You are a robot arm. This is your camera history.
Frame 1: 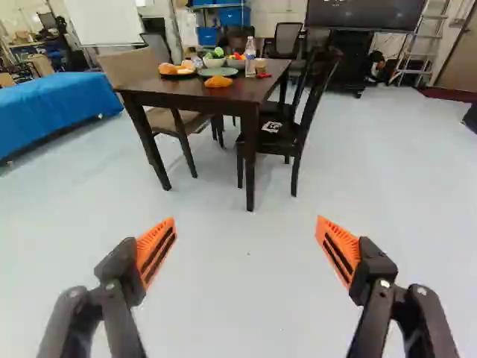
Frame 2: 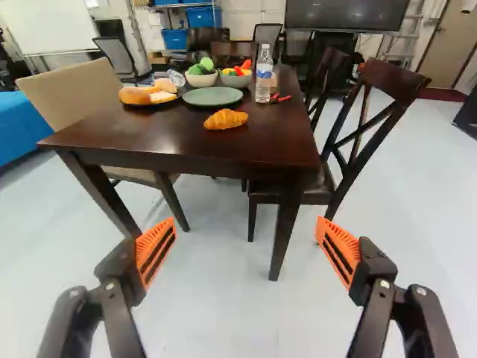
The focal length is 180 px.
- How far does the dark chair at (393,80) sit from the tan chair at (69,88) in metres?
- 1.26m
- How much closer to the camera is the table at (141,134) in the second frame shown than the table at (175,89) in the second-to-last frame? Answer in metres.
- 0.33m
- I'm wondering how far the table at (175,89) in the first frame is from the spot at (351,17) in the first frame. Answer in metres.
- 3.34m
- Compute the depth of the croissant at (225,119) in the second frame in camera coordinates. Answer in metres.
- 0.52m
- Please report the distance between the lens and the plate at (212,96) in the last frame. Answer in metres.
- 0.77m
